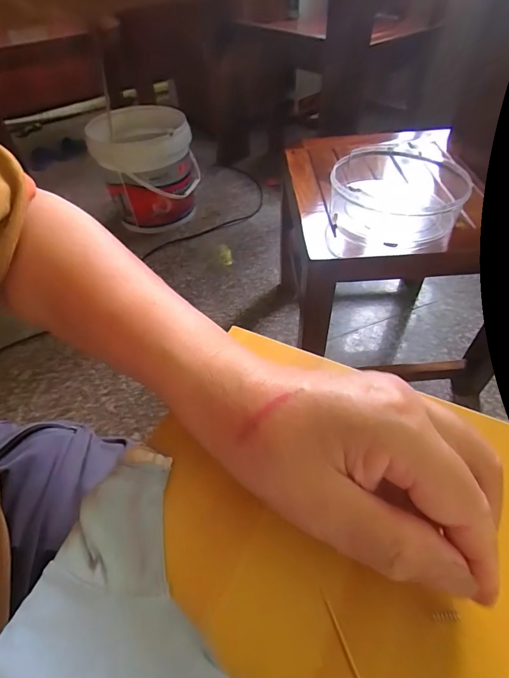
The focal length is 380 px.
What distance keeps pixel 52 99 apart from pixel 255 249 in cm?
164.9

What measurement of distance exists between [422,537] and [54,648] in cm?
15.0

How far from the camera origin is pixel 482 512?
125mm

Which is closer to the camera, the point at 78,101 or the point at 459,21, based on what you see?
the point at 459,21

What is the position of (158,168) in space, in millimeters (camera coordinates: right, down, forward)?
(-286, -512, 1134)

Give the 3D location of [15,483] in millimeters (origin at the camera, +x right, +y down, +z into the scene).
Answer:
(-175, 106, 277)

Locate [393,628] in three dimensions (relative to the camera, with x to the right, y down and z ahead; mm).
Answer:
(55, 115, 150)

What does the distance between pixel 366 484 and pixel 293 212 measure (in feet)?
2.771

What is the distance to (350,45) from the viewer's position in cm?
122.8

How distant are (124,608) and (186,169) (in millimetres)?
1275

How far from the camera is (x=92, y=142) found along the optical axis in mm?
1081

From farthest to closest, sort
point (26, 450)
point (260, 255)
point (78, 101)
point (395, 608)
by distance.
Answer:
1. point (78, 101)
2. point (260, 255)
3. point (26, 450)
4. point (395, 608)

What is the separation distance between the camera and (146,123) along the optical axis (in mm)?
1250

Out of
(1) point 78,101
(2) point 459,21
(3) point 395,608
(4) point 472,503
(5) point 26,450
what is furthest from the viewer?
(1) point 78,101

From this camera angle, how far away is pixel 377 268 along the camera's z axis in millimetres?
567

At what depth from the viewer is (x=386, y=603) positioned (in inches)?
6.14

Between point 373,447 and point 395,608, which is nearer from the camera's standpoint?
point 373,447

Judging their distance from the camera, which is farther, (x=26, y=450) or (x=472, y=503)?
(x=26, y=450)

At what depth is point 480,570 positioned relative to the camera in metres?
0.129

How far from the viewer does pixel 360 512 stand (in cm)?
13.0

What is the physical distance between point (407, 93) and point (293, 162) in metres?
1.223

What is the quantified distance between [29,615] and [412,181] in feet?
2.490

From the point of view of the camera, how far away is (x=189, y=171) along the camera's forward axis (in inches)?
49.25
